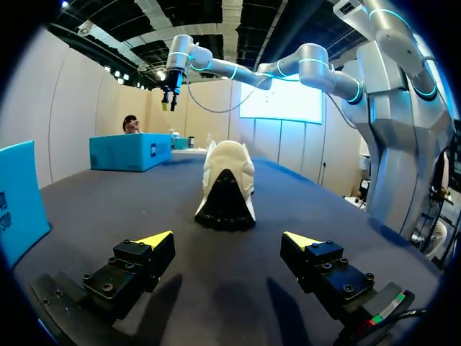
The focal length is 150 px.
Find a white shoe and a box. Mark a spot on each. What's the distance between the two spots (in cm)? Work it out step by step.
White shoe: pixel (226, 209), depth ≈ 20.5 cm
Box: pixel (135, 151), depth ≈ 46.7 cm
Gap in the image plane ≈ 35.9 cm
Depth gap = 46.7 - 20.5 = 26.2 cm
Straight-line distance = √(gap in the image plane² + depth gap²) = √(35.9² + 26.2²) = 44.4 cm
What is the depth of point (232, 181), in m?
0.195
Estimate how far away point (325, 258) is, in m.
0.060
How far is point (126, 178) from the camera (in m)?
0.403
